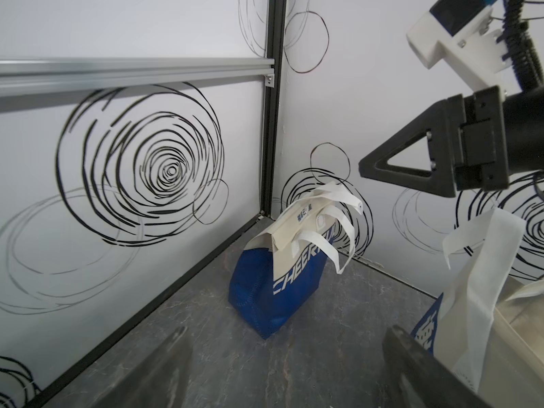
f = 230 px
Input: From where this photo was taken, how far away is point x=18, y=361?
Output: Depth: 0.367 m.
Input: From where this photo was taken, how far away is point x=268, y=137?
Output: Depth: 0.683 m.
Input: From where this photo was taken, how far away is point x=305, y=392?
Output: Depth: 0.387 m.
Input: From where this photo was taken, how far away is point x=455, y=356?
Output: Depth: 0.225 m.
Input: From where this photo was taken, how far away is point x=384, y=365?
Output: Depth: 0.424 m.
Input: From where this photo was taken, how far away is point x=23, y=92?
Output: Depth: 0.253 m.
